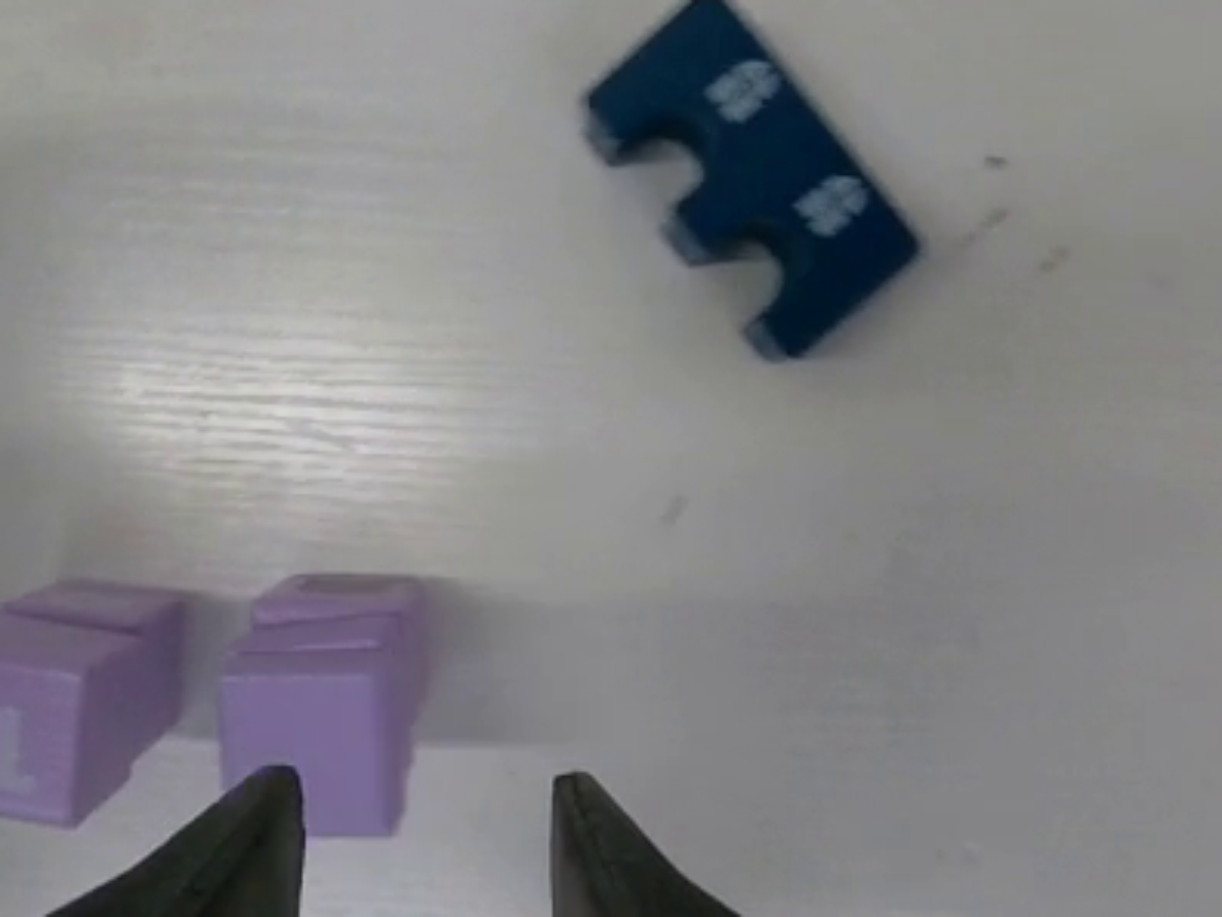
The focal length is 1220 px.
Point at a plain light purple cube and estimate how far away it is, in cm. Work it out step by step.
Pixel: (322, 711)
Endpoints: (314, 649), (314, 832)
Size in pixels = 832 − 649 = 183 px
Actual size ≈ 3.1 cm
Distance = focal length × actual size / size in pixels = 1220 × 3.1 / 183 = 20.7 cm
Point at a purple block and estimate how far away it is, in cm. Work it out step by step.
Pixel: (26, 720)
Endpoints: (22, 816), (50, 624)
Size in pixels = √((50 − 22)² + (816 − 624)²) = 194 px
Actual size ≈ 3.5 cm
Distance = focal length × actual size / size in pixels = 1220 × 3.5 / 194 = 22.0 cm
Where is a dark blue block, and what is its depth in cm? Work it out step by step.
Pixel: (705, 87)
Endpoints: (640, 47), (853, 311)
Size in pixels = √((853 − 640)² + (311 − 47)²) = 339 px
Actual size ≈ 5.8 cm
Distance = focal length × actual size / size in pixels = 1220 × 5.8 / 339 = 20.9 cm
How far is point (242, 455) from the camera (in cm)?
25.6
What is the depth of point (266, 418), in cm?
25.4
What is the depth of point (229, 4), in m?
0.238
